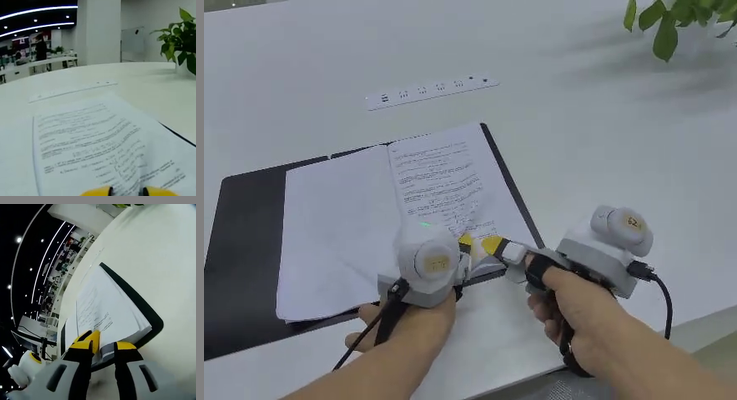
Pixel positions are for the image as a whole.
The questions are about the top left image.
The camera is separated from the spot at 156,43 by 267.3 cm.
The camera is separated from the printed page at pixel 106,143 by 17.2 cm.
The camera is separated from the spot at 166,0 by 228.1 cm.
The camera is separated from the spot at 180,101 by 31.6 cm.
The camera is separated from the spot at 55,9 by 452.7 cm.
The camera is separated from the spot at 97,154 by 15.5 cm.
